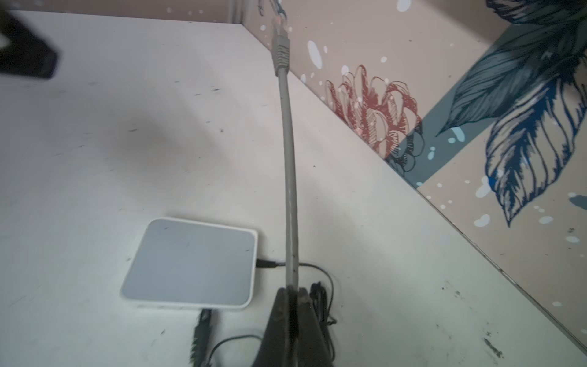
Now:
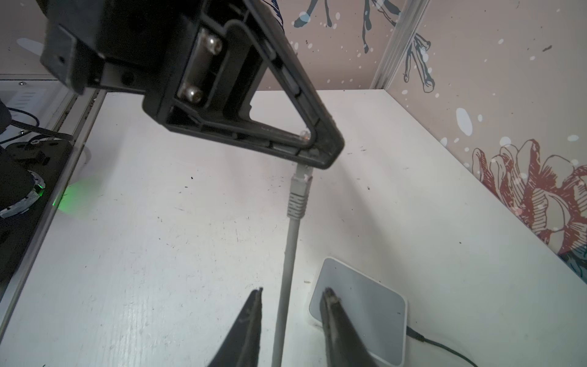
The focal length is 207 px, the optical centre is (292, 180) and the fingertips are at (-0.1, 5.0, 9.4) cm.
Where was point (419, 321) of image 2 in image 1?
[276, 248]
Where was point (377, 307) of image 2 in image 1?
[220, 253]
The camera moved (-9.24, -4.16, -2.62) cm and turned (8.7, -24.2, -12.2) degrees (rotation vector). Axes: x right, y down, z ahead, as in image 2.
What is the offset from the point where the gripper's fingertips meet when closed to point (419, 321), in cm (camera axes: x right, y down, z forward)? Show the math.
Match in image 1: (276, 248)
Lens distortion: small
With the camera's turn undone = (276, 248) rotated by (-8.7, 24.2, 12.2) degrees = (348, 294)
Shift in x = 348 - 419 = -71 px
Pixels from centre = 348 - 292 = 56 px
Depth = (focal length · move right - pixels from centre · move ahead) / shift = (207 · (-9.24) - 56 · (-2.62)) / (-71) = (-1912.68 - (-146.72)) / (-71) = -1765.96 / (-71) = 24.9 cm
Right of the camera ≈ 15.4 cm
Down from the camera ≈ 16.0 cm
From the fingertips = (right, down, depth) - fingertips = (15.4, 16.0, 24.9) - (-0.1, 5.0, 9.4) = (15.5, 11.0, 15.5) cm
If I closed now, would that point be between the fingertips? no
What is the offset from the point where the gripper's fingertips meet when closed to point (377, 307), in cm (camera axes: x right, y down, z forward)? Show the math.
Match in image 1: (220, 253)
Lens distortion: small
With the camera's turn undone = (220, 253) rotated by (-8.7, 24.2, 12.2) degrees = (291, 276)
Shift in x = 291 - 377 = -86 px
Pixels from centre = 291 - 292 = -1 px
Depth = (focal length · move right - pixels from centre · move ahead) / shift = (207 · (-9.24) - (-1) · (-2.62)) / (-86) = (-1912.68 - 2.62) / (-86) = -1915.3 / (-86) = 22.3 cm
Right of the camera ≈ 9.1 cm
Down from the camera ≈ 12.9 cm
From the fingertips = (right, down, depth) - fingertips = (9.1, 12.9, 22.3) - (-0.1, 5.0, 9.4) = (9.2, 7.9, 12.9) cm
If I closed now, would that point be between the fingertips? no
